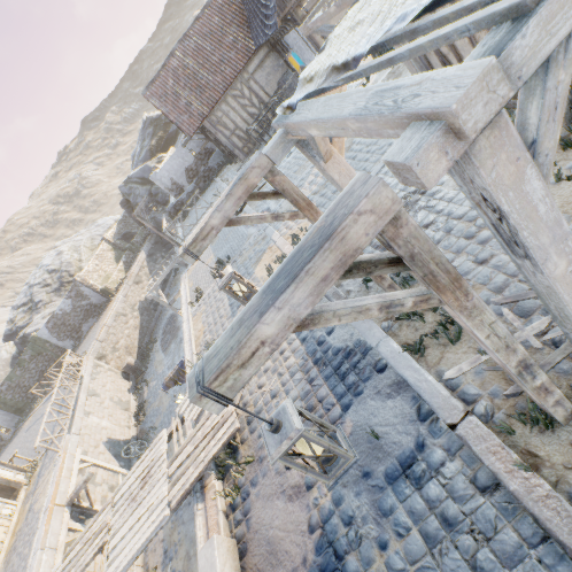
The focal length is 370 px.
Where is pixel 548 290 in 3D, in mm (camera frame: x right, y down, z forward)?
(1741, 32, 2408)

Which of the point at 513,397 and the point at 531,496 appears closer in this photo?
the point at 531,496

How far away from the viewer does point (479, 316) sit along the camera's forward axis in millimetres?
2353

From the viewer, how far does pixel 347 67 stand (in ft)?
10.3

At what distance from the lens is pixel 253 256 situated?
1158cm

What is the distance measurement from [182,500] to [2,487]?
16.6 metres

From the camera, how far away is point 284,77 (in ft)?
63.3

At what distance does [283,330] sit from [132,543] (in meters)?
7.31

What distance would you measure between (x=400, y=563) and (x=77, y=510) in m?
13.6

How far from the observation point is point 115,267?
3439 cm

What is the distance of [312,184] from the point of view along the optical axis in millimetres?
11285

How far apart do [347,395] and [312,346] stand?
1474 mm

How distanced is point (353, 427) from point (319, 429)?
9.43ft

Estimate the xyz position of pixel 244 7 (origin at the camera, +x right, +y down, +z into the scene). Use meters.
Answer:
(-2.11, -14.08, 19.78)

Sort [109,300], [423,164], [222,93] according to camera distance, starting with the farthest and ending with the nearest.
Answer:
[109,300] > [222,93] > [423,164]

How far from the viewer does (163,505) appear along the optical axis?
6.69 metres

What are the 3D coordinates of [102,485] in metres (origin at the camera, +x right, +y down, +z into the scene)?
(-7.46, 8.14, 14.57)

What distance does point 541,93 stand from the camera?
1.87 m

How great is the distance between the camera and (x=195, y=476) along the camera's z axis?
643 cm

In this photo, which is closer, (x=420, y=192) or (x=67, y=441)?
(x=420, y=192)

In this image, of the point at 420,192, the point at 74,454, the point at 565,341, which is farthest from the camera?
the point at 74,454

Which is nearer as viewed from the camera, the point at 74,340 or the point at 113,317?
the point at 113,317

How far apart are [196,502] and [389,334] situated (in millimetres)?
4536
